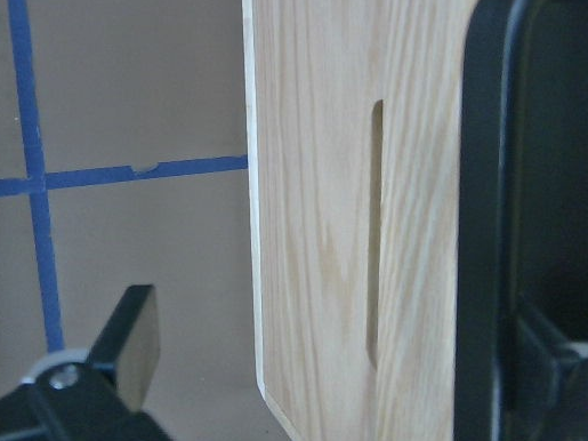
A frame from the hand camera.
- tip-to-handle at (x=508, y=10) offset: 4 cm right; 8 cm up; 2 cm back.
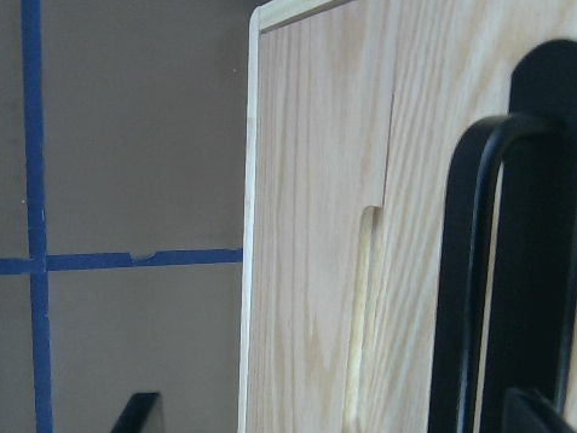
- tip-to-black handle at (x=541, y=144) offset: 6 cm right; 7 cm up; 2 cm forward.
